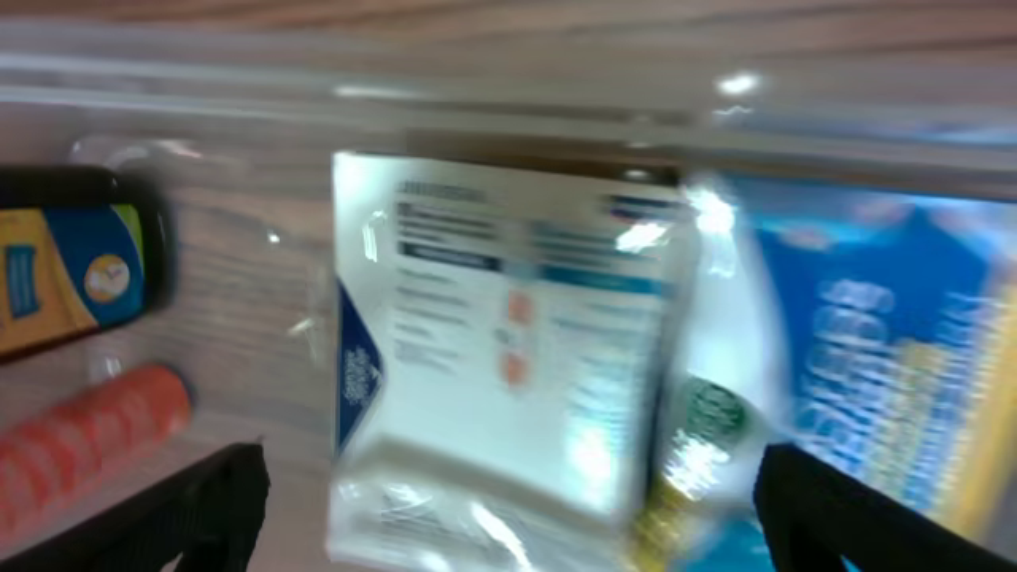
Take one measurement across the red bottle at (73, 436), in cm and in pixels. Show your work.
True span ≈ 2.7 cm
Edge pixels: (53, 405), (103, 481)
Apparent span = √((103 − 53)² + (481 − 405)²) = 91 px
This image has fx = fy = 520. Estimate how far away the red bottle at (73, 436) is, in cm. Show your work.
Distance = focal length × true span ÷ apparent span = 520 × 2.7 ÷ 91 = 15.4 cm
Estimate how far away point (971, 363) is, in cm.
11.1
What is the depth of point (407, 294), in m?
0.123
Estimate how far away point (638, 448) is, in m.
0.123
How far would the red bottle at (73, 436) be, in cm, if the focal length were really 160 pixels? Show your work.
Distance = focal length × true span ÷ apparent span = 160 × 2.7 ÷ 91 = 4.7 cm
